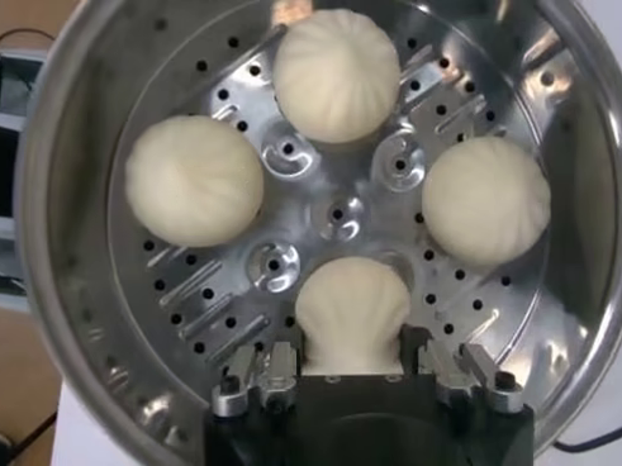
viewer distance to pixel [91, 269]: 23.6 centimetres
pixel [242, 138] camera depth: 23.9 centimetres
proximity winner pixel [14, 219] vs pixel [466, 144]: Pixel [14, 219]
